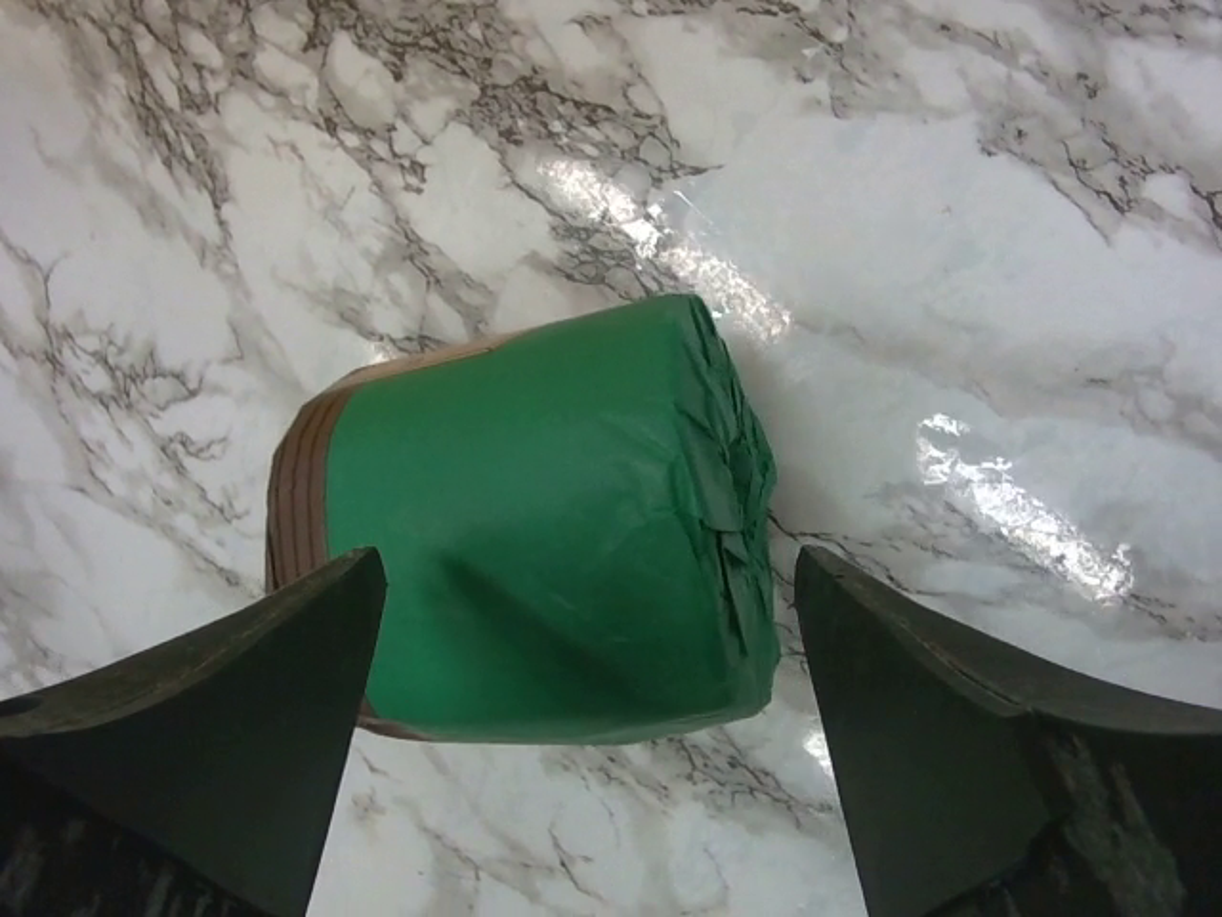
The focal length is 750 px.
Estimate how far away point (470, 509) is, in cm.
16.2
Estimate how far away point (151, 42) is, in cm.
30.3
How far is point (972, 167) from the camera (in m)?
0.225
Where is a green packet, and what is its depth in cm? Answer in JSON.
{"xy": [558, 486], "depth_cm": 15.5}
